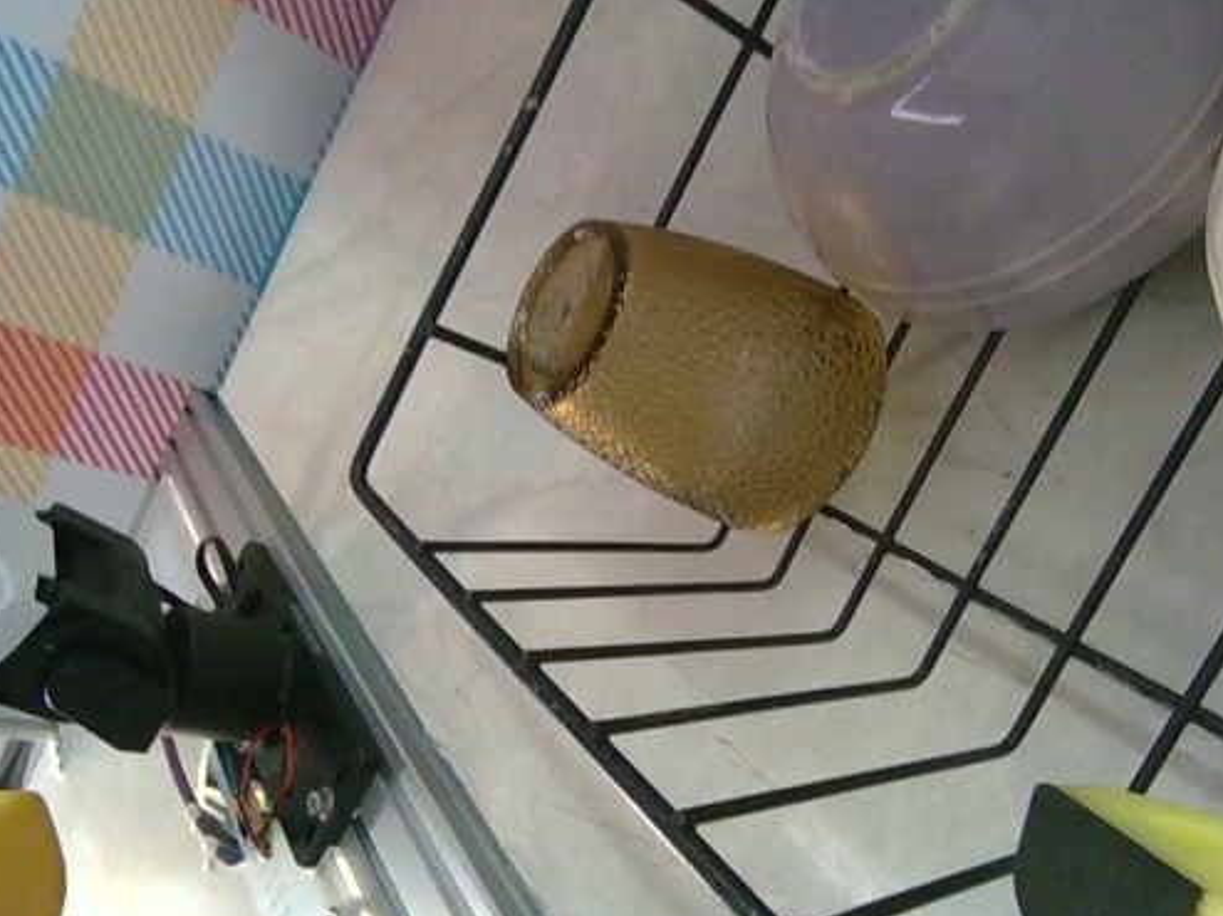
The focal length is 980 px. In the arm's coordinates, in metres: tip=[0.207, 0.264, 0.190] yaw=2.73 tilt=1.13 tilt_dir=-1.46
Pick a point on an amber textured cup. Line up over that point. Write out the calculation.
Amber textured cup: pixel (706, 372)
Going straight down, the gripper lands at: (1157, 886)
Error right in the picture ≈ -0.042 m
Error up in the picture ≈ 0.111 m
Picture right, in the arm's axes = (cos(yaw), sin(yaw)) = (cos(2.73), sin(2.73)) = (-0.916, 0.400)
Picture up, in the arm's axes = (-sin(yaw), cos(yaw)) = (-0.400, -0.916)
Move = error right * picture right + error up * picture up = -0.042 * (-0.916, 0.400) + 0.111 * (-0.400, -0.916) = (-0.006, -0.118) m
Target = tip + move = (0.207, 0.264) + (-0.006, -0.118) = (0.201, 0.146) m
Length of the move = sqrt((-0.006)^2 + (-0.118)^2) = 0.118 m
Lined up before the move (within 0.02 m)? 0.118 >= 0.02, so no
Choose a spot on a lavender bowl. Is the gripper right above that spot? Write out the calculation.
Lavender bowl: pixel (1018, 87)
Going straight down, the gripper lands at: (1157, 886)
Error right in the picture ≈ 0.037 m (measured parallel to the ground, though from here the point appears left of the landing spot)
Error up in the picture ≈ 0.140 m
Picture right, in the arm's axes = (cos(yaw), sin(yaw)) = (cos(2.73), sin(2.73)) = (-0.916, 0.400)
Picture up, in the arm's axes = (-sin(yaw), cos(yaw)) = (-0.400, -0.916)
Move = error right * picture right + error up * picture up = 0.037 * (-0.916, 0.400) + 0.140 * (-0.400, -0.916) = (-0.090, -0.113) m
Target = tip + move = (0.207, 0.264) + (-0.090, -0.113) = (0.117, 0.151) m
Length of the move = sqrt((-0.090)^2 + (-0.113)^2) = 0.144 m
Lined up (within 0.02 m)? 0.144 >= 0.02, so no
